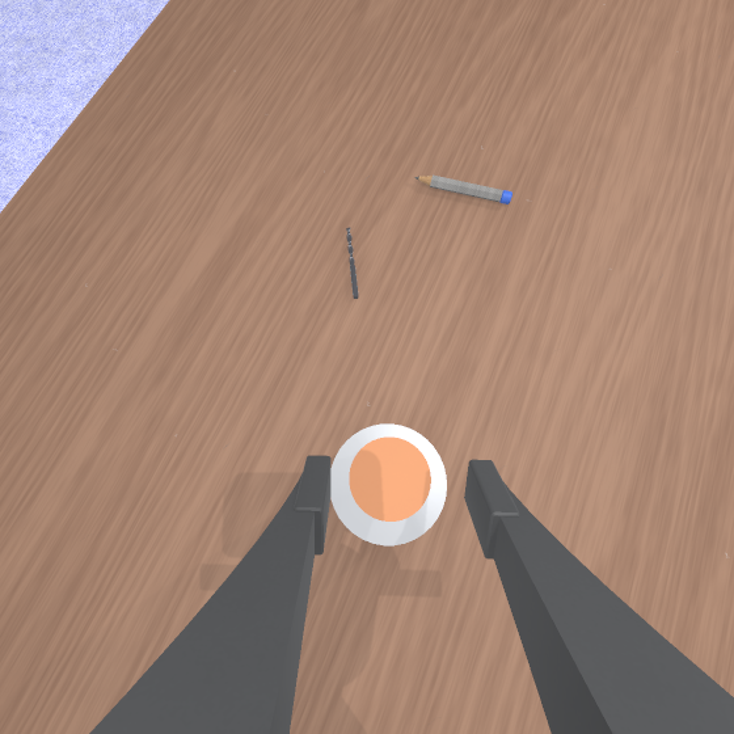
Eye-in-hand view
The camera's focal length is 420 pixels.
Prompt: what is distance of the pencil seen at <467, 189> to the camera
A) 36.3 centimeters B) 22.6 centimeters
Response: A

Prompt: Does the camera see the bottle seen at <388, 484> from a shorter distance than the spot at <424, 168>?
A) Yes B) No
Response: A

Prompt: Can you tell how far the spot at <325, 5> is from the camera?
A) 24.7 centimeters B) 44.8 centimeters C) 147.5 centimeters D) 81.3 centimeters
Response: B

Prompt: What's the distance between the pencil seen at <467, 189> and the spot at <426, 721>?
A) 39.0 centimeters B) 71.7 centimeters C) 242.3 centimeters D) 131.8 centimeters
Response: A

